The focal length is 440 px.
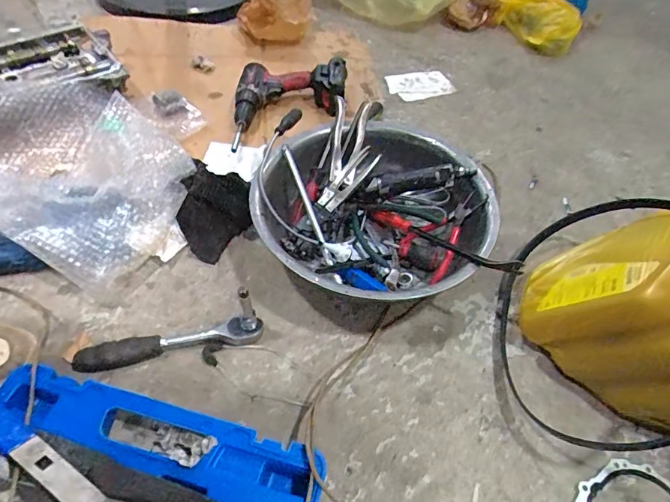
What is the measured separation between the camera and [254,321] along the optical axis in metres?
0.613

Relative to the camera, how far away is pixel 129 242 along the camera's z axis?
2.158 feet

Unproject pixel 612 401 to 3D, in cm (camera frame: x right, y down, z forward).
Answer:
(37.8, 20.6, 60.5)

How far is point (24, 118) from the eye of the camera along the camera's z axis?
0.806 m

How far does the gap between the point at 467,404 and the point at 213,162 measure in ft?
2.053

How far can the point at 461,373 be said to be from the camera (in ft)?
2.057

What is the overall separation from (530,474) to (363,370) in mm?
241

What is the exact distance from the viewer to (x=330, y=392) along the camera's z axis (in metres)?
0.594

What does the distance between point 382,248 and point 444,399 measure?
0.835ft

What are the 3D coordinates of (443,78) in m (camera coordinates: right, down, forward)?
(0.269, -0.427, 1.098)

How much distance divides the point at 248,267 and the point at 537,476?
49.2 cm

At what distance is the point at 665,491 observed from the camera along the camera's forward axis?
548mm

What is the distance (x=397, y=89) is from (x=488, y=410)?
0.750 metres

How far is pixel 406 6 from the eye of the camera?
1211 mm

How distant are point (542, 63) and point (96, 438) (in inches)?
53.16

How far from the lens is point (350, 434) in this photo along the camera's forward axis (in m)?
0.566

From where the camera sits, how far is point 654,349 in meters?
0.552

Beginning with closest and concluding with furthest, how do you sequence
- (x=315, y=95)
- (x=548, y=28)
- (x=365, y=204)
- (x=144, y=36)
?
(x=365, y=204) < (x=315, y=95) < (x=144, y=36) < (x=548, y=28)

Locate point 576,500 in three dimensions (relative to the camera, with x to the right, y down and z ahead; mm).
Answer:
(290, 300, 534)

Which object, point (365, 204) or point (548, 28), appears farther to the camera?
point (548, 28)

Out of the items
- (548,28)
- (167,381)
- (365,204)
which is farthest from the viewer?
(548,28)

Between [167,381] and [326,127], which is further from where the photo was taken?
[326,127]
